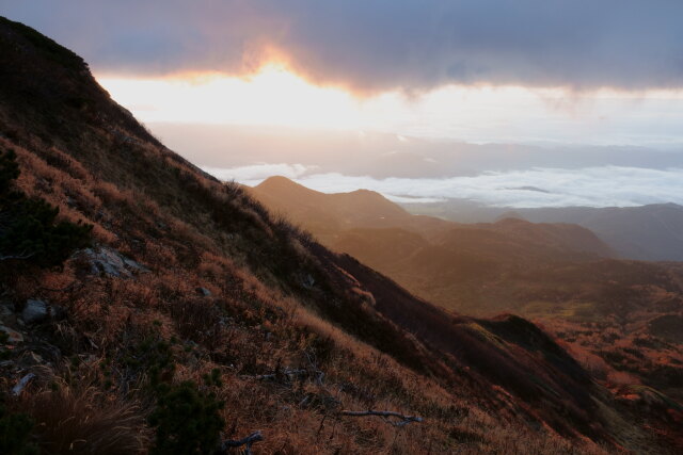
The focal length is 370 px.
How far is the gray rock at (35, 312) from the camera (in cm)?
435.9
